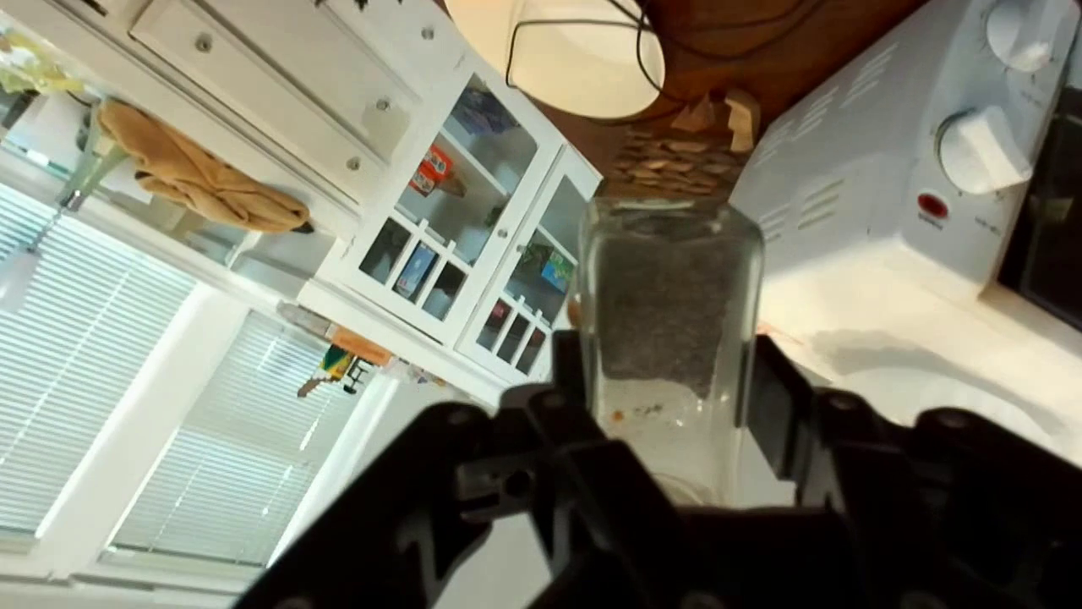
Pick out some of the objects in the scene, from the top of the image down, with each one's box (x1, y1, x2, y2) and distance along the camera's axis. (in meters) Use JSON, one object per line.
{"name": "white lampshade", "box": [446, 0, 664, 118], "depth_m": 0.586}
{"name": "white microwave", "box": [730, 0, 1082, 464], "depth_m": 0.292}
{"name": "white cabinet", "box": [331, 58, 563, 345], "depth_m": 1.974}
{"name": "brown towel", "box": [99, 99, 309, 233], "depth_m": 1.415}
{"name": "white cabinet", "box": [458, 146, 599, 383], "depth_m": 2.316}
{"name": "white window blind", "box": [0, 185, 194, 535], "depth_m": 1.763}
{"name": "white lampshade", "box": [0, 249, 41, 313], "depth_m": 1.592}
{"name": "white window blind", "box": [112, 313, 360, 566], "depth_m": 2.162}
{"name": "white plate", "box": [835, 367, 1069, 457], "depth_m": 0.399}

